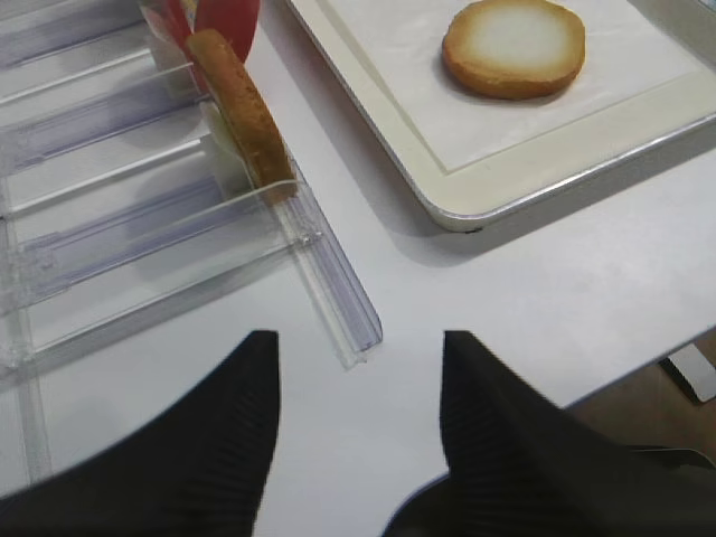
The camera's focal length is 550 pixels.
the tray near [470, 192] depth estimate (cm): 33.8
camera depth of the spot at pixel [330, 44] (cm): 41.5
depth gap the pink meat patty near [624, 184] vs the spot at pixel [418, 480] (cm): pink meat patty not visible
